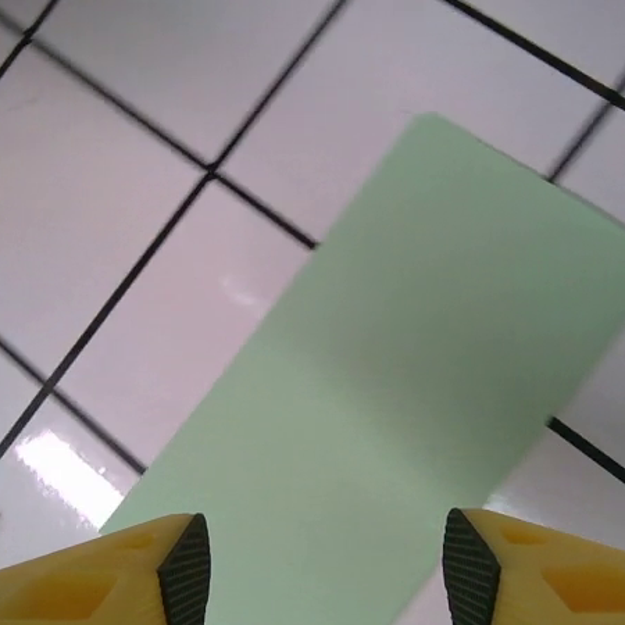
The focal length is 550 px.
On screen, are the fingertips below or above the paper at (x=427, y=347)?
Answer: below
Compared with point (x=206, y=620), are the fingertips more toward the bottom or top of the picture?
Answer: top
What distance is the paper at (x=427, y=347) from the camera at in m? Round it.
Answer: 0.18
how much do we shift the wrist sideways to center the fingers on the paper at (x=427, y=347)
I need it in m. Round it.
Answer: right 0.04
